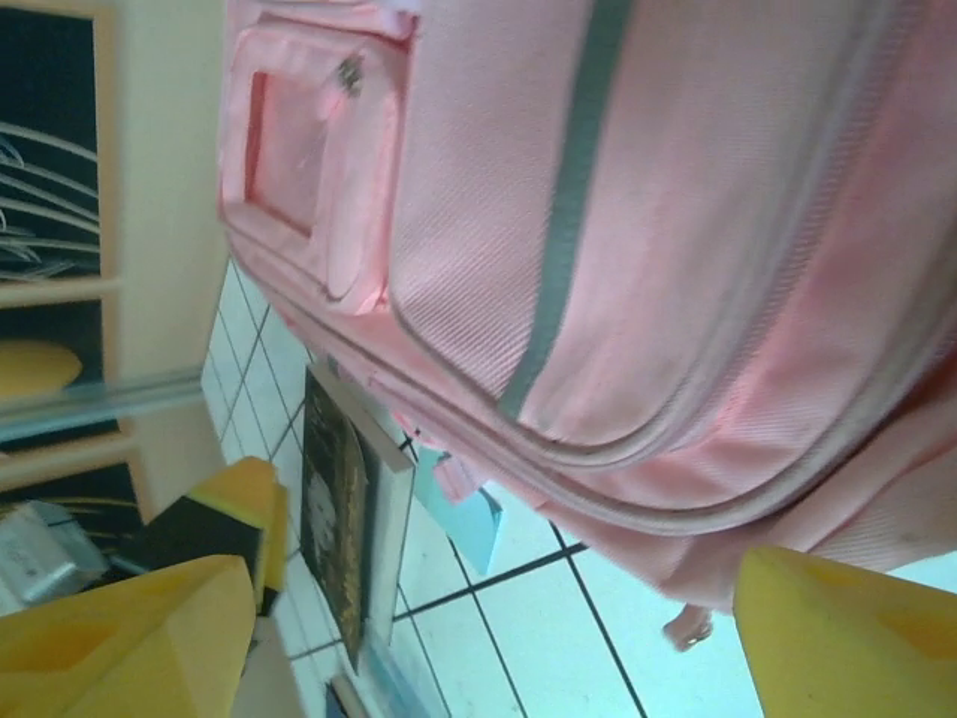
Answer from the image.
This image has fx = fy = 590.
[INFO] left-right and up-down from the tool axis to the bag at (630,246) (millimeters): 35 to the right, then 33 up
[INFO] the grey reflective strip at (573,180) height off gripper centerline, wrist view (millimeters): 47 up
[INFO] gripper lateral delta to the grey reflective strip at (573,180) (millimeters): 23 to the right
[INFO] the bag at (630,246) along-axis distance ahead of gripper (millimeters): 76
